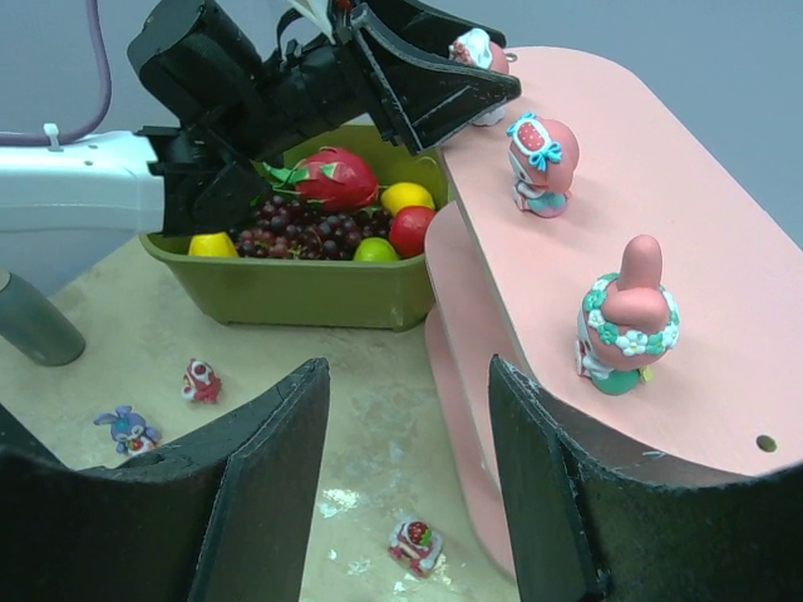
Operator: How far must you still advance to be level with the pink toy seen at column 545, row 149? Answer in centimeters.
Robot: Estimated 16.1cm.
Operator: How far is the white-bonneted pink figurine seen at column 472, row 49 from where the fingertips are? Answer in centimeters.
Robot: The gap is 27.6cm.
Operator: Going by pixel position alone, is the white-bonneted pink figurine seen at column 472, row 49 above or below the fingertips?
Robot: The white-bonneted pink figurine seen at column 472, row 49 appears above the fingertips in the picture.
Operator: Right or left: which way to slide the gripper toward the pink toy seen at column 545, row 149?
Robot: Looks like right.
